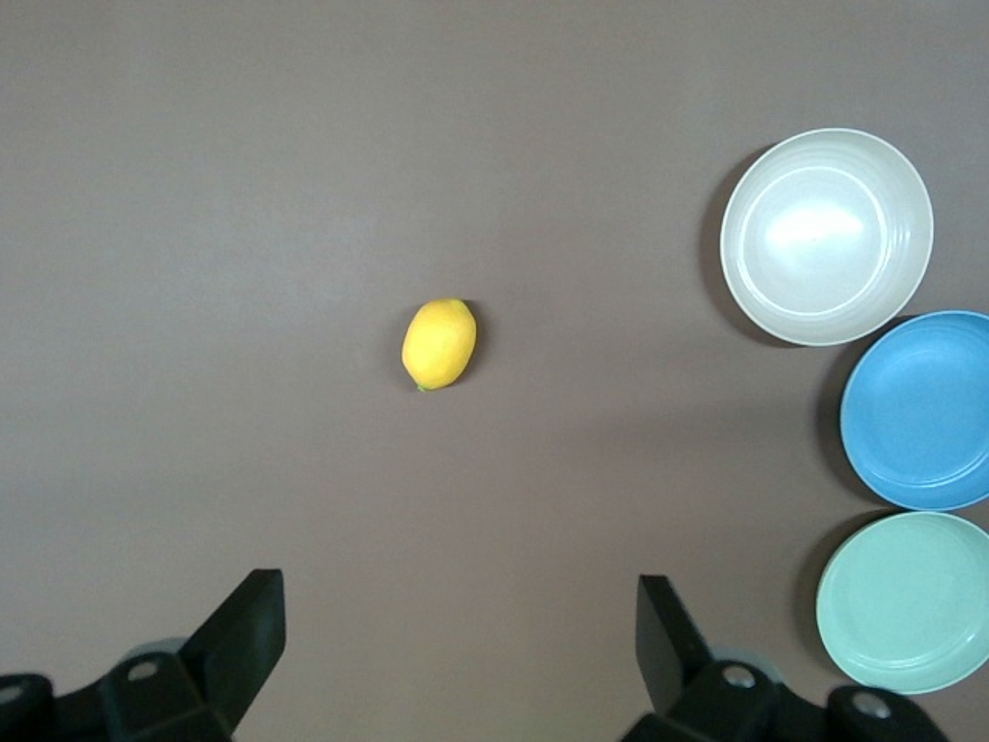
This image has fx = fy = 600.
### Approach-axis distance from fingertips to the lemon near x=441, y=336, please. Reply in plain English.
Depth-wise, along the approach, the lemon near x=441, y=336 lies in front of the fingers by 37.9 centimetres.

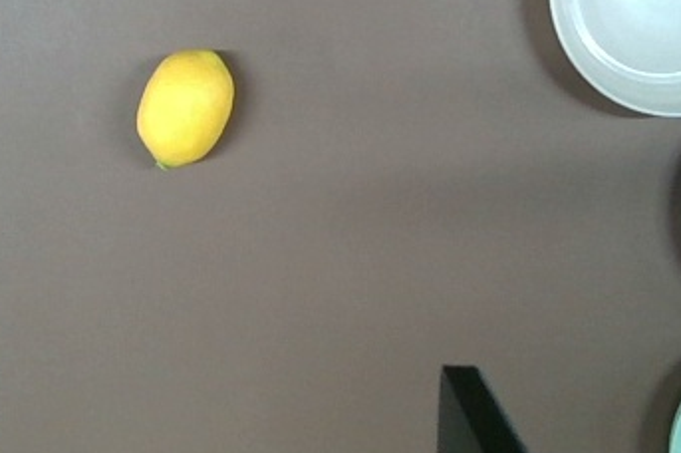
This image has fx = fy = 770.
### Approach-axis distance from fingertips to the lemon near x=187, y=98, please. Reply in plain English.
Depth-wise, along the approach, the lemon near x=187, y=98 lies in front of the fingers by 37.1 centimetres.

